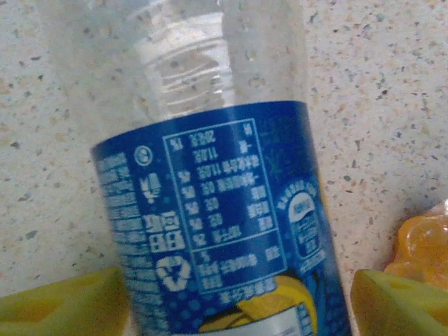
Operator: so is the blue-labelled bottle more than 0.02 m from the fingertips in a straight line or what?
Robot: Yes.
Operator: Express, in the camera's frame, the shift needed to bring the blue-labelled bottle located at column 208, row 169 to the location of the dark blue label located at column 212, row 194: left/right, up/down, forward/back.
Robot: 0.001 m to the right, then 0.006 m down, then 0.000 m forward.
